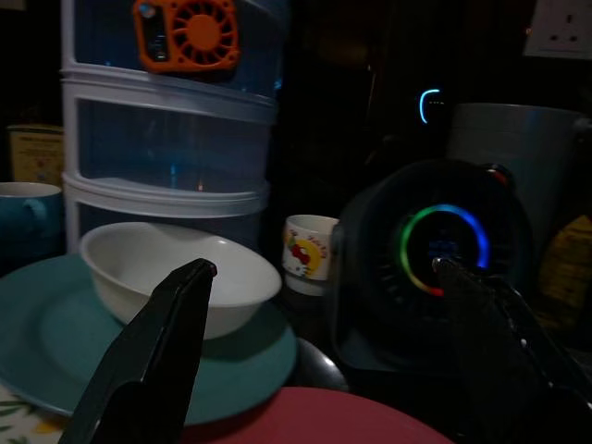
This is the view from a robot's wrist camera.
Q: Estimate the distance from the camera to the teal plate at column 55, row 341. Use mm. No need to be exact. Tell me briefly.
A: 233 mm.
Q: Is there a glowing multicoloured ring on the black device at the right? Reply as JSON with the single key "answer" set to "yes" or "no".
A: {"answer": "yes"}
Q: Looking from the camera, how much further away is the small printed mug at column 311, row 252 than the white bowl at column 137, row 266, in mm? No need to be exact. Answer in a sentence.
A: It's 114 mm deeper.
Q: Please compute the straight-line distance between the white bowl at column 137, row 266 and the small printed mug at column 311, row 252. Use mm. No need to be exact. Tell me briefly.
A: Best guess: 192 mm.
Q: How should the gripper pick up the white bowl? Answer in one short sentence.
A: Grip it gently by the rim and keep it level as it is lifted.
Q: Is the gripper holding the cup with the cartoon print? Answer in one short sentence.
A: No, the gripper isn't holding that cup.
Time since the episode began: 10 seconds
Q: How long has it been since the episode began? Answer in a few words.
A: 10 seconds
